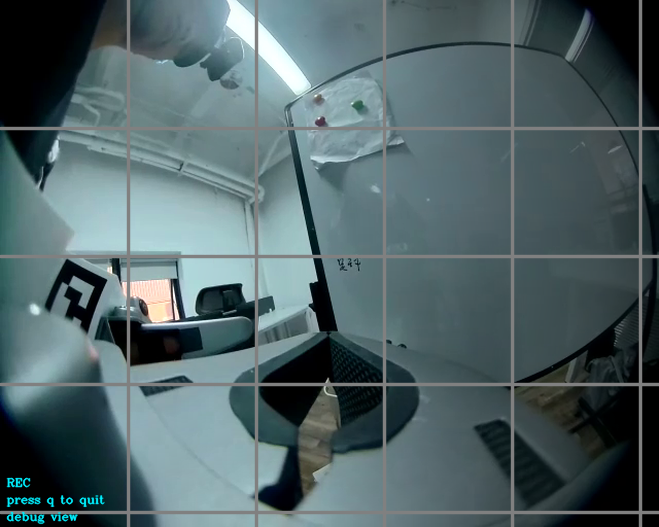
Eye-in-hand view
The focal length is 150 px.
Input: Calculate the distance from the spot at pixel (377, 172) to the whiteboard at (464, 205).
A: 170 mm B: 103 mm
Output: A
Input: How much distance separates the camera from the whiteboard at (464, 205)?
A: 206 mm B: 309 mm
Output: A
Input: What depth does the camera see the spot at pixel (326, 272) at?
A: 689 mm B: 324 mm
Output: B
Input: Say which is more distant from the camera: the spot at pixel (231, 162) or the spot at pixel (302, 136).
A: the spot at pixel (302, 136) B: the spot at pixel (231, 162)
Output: B
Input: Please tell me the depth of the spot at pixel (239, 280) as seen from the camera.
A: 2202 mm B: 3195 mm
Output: A
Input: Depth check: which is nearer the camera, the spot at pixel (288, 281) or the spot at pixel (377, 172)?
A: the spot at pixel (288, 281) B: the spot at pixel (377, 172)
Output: B
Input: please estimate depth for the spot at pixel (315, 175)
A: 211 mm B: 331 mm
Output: B
